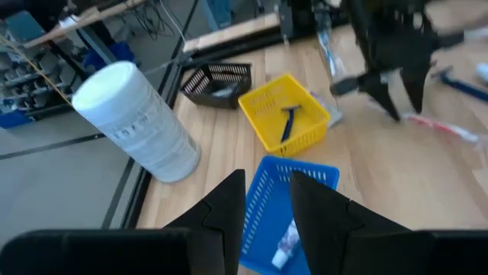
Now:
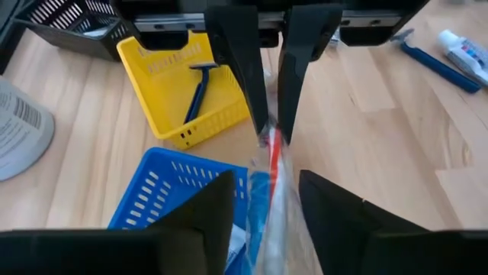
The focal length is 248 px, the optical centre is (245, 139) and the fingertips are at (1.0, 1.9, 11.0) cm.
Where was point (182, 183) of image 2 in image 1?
[281, 180]
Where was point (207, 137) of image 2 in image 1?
[295, 152]
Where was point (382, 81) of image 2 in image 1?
[426, 108]
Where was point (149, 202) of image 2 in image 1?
[261, 193]
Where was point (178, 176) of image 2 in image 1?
[279, 175]
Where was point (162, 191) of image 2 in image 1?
[270, 185]
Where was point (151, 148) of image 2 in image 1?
[264, 156]
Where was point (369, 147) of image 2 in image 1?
[415, 155]
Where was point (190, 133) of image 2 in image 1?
[285, 149]
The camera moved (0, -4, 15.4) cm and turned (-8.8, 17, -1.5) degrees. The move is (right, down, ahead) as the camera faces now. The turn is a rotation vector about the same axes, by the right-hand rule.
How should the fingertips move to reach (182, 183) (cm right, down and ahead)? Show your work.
Match in image 1: (281, 180)
Lens distortion: small
Without the rotation = (281, 180) rotated by (8.8, -17, 1.5) degrees = (206, 141)
Parallax in y = 141 - 183 = -42 px
Pixels from centre = 141 - 139 = 2 px
Depth = (focal length * move down - pixels from centre * move ahead) / parallax = (248 * (-4) - 2 * 15.4) / (-42) = (-992 - 30.8) / (-42) = -1022.8 / (-42) = 24.4 cm
Right of the camera = (x - centre x) * depth / focal length = (182 - 245) * 24.4 / 248 = -6.2 cm
Down from the camera = (y - centre y) * depth / focal length = (183 - 139) * 24.4 / 248 = 4.3 cm
From the fingertips = (right, down, depth) - fingertips = (-6.2, 4.3, 24.4) - (1.0, 1.9, 11.0) = (-7.2, 2.4, 13.4) cm
Would closing now pinch that exact spot? no
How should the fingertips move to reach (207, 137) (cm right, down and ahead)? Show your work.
Match in image 1: (295, 152)
Lens distortion: small
Without the rotation = (295, 152) rotated by (8.8, -17, 1.5) degrees = (221, 114)
Parallax in y = 114 - 137 = -23 px
Pixels from centre = 114 - 139 = -25 px
Depth = (focal length * move down - pixels from centre * move ahead) / parallax = (248 * (-4) - (-25) * 15.4) / (-23) = (-992 - (-385)) / (-23) = -607 / (-23) = 26.4 cm
Right of the camera = (x - centre x) * depth / focal length = (207 - 245) * 26.4 / 248 = -4.0 cm
Down from the camera = (y - centre y) * depth / focal length = (137 - 139) * 26.4 / 248 = -0.2 cm
From the fingertips = (right, down, depth) - fingertips = (-4.0, -0.2, 26.4) - (1.0, 1.9, 11.0) = (-5.0, -2.1, 15.4) cm
Would closing now pinch that exact spot? no
